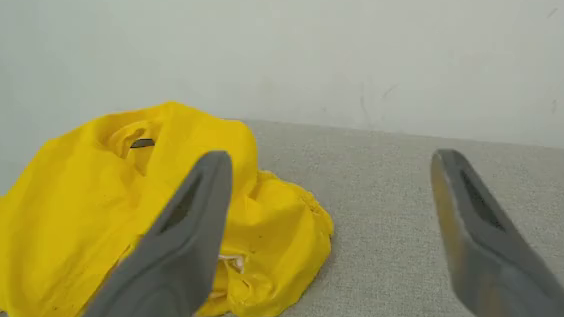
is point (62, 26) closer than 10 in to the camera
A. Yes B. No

B

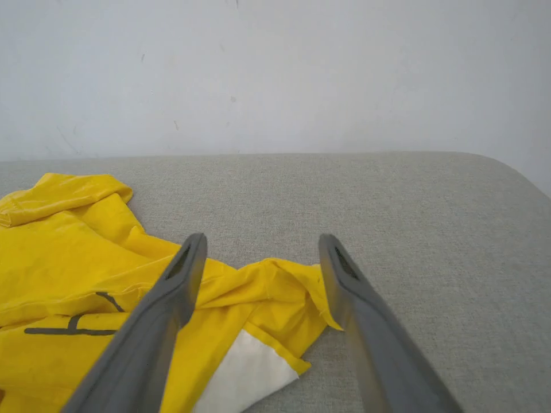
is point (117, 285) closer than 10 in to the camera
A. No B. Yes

B

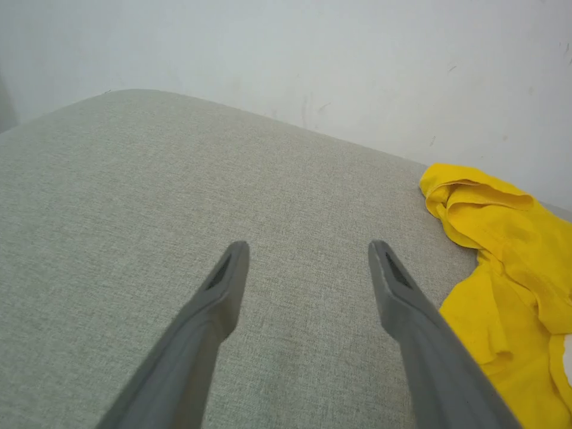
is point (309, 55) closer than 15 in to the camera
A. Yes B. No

B

